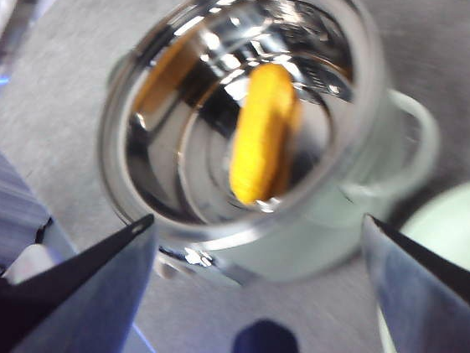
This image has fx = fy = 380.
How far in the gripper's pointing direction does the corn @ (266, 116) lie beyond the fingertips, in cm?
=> 19.7
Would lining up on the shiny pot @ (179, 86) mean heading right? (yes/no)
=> No
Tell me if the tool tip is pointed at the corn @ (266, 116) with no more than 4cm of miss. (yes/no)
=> Yes
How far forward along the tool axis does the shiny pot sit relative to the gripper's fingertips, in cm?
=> 26.0
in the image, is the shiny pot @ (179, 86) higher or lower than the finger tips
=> Higher
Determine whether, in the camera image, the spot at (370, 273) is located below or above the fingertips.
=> Below
